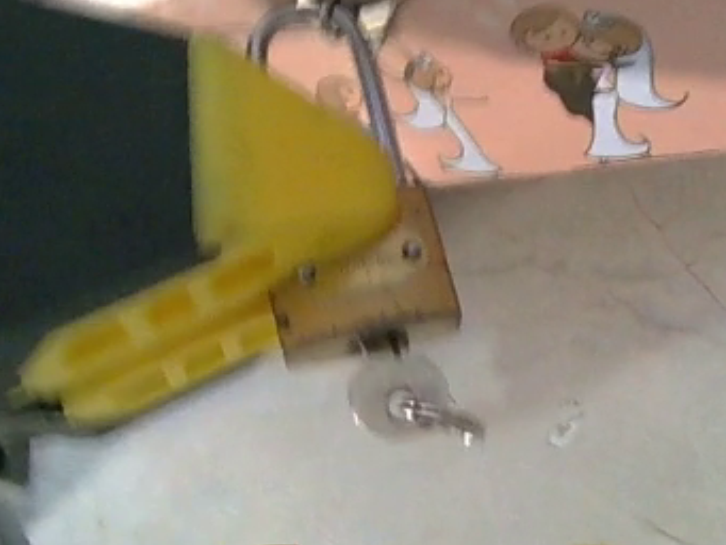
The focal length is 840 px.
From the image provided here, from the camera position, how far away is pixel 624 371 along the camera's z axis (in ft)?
0.687

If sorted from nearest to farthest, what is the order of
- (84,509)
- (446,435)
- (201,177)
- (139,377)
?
(201,177) < (139,377) < (446,435) < (84,509)

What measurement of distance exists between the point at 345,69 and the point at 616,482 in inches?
4.67

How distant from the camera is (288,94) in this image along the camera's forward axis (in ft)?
0.421

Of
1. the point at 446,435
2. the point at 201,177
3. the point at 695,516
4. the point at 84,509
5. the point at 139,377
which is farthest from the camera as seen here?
the point at 84,509

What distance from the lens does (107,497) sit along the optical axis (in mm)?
337

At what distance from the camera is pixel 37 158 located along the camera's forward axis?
0.114 meters

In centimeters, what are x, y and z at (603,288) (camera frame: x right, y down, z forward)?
(6.6, 0.4, 22.3)

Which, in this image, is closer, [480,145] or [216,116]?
[216,116]

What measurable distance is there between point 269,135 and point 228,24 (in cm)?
7.4

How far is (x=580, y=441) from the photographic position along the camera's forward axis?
21.0 centimetres

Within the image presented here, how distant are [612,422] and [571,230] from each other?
5.9cm

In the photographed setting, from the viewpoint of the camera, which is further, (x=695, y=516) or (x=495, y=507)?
(x=495, y=507)

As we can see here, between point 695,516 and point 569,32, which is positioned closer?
point 569,32

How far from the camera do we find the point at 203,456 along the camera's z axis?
308 mm

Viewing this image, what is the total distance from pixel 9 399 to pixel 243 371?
187mm

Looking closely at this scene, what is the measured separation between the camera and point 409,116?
0.190 metres

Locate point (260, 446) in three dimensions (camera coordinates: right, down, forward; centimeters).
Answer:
(-3.4, 5.9, 28.9)

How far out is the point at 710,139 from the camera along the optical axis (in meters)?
0.162

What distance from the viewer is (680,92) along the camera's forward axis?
153 mm

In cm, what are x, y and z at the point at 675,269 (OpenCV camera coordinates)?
(8.1, -0.1, 21.1)

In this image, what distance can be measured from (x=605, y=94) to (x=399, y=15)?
43 millimetres
